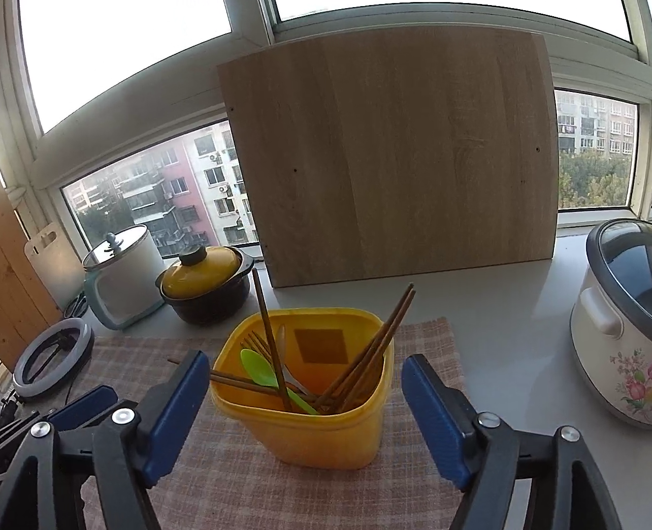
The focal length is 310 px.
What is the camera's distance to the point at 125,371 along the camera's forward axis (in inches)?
17.23

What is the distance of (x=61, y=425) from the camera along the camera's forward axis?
118 mm

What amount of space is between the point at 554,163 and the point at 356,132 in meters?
0.354

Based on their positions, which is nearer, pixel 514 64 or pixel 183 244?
pixel 514 64

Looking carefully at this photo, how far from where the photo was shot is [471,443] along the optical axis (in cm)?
6.7

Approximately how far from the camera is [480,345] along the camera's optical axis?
0.378m

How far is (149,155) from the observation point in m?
0.595

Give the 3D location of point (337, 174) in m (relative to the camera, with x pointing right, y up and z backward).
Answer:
(0.020, 0.141, -0.474)

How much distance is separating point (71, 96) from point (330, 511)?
0.898 meters

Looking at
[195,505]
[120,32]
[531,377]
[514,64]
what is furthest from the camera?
[120,32]

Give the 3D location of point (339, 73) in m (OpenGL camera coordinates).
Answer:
(0.025, 0.284, -0.401)

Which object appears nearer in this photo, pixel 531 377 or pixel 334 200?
pixel 531 377

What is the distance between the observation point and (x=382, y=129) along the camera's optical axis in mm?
434

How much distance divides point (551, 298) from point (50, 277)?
112.0 cm

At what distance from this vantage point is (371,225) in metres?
0.506

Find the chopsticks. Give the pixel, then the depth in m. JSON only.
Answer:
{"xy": [364, 354], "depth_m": 0.247}

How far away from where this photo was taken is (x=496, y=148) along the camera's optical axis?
0.423 metres

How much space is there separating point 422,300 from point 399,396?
181 mm

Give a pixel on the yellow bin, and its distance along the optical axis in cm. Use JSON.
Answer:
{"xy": [325, 434], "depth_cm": 20.4}
